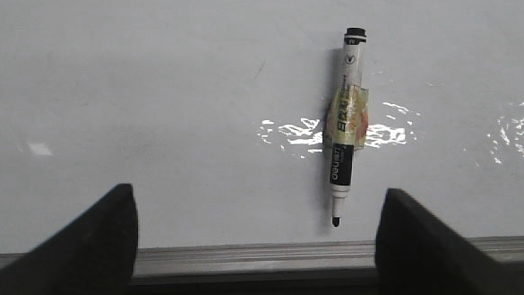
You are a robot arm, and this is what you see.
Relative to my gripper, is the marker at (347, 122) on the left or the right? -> right
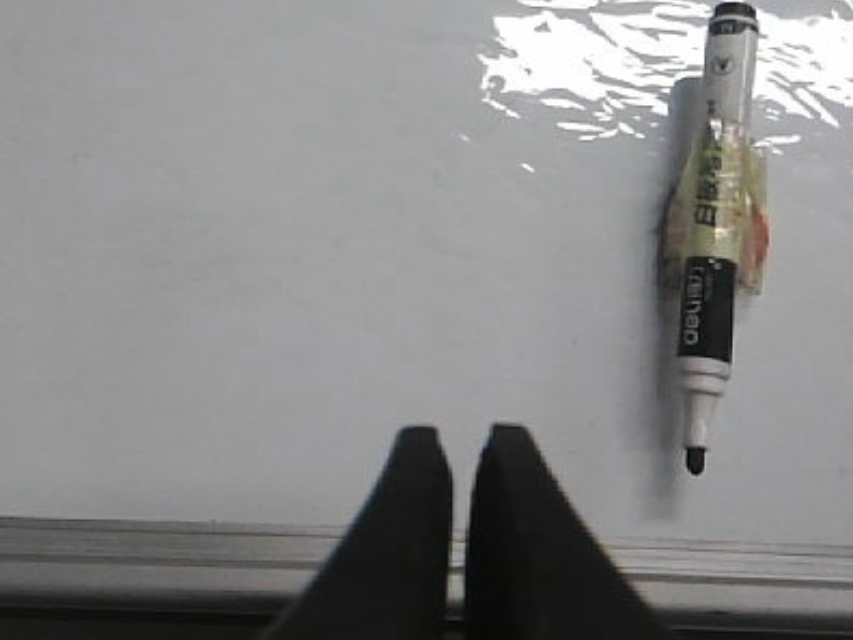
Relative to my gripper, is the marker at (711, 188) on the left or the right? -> right
